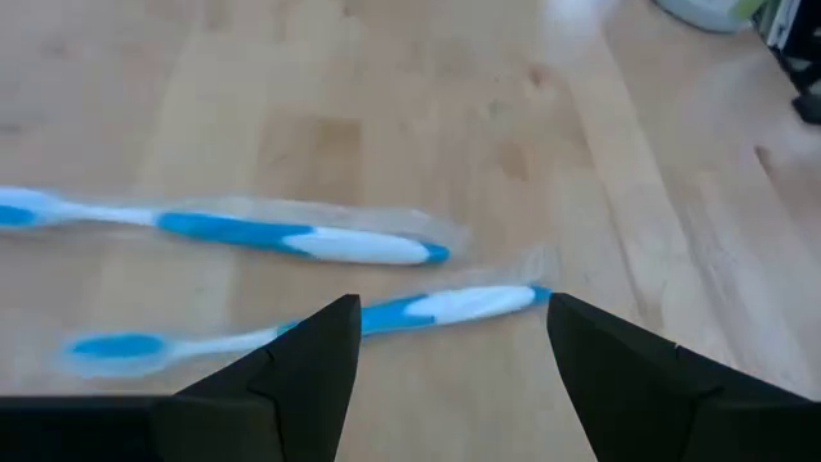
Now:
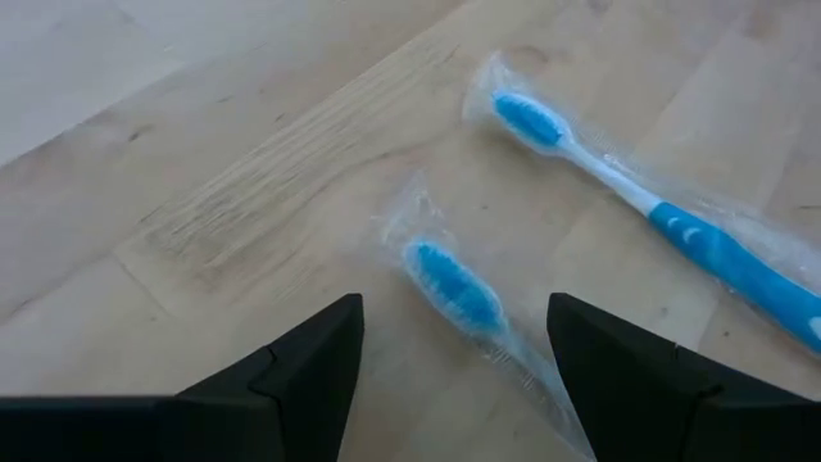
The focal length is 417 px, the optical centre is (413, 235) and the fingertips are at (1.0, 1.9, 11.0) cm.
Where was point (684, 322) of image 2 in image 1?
[217, 289]
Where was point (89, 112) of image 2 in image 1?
out of view
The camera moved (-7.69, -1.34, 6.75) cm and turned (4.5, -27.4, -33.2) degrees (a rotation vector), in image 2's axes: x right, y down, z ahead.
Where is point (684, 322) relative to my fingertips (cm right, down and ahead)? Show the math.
Same point in image 1: (217, 289)
Lens distortion: small
Without the rotation = (217, 289) rotated by (-4.5, 27.4, 33.2) degrees = (412, 262)
Disparity in x = 412 - 684 = -272 px
Pixels from centre = 412 - 413 = -1 px
Depth = (focal length * move right - pixels from centre * move ahead) / disparity = (417 * (-7.69) - (-1) * 6.75) / (-272) = (-3206.73 - (-6.75)) / (-272) = -3199.98 / (-272) = 11.8 cm
Right of the camera = (x - centre x) * depth / focal length = (684 - 413) * 11.8 / 417 = 7.7 cm
Down from the camera = (y - centre y) * depth / focal length = (322 - 235) * 11.8 / 417 = 2.5 cm
From the fingertips = (right, down, depth) - fingertips = (7.7, 2.5, 11.8) - (1.0, 1.9, 11.0) = (6.7, 0.6, 0.8) cm
Between the fingers? no
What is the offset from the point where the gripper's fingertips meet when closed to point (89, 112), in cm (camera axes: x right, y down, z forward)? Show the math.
Same point in image 1: out of view, so can't triangulate
Depth: about 13.2 cm
Right of the camera = (x - centre x) * depth / focal length = (89 - 413) * 13.2 / 417 = -10.3 cm
Down from the camera = (y - centre y) * depth / focal length = (112 - 235) * 13.2 / 417 = -3.9 cm
From the fingertips = (right, down, depth) - fingertips = (-10.3, -3.9, 13.2) - (1.0, 1.9, 11.0) = (-11.3, -5.8, 2.2) cm
Between the fingers? no
